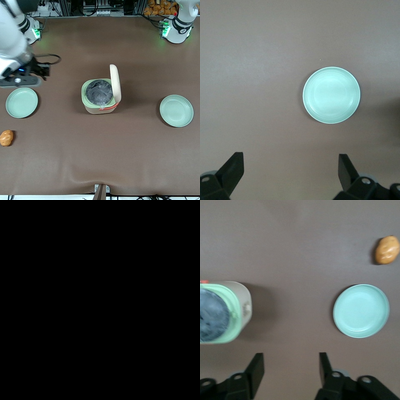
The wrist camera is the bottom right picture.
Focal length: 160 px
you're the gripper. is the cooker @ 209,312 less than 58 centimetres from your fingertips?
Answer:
yep
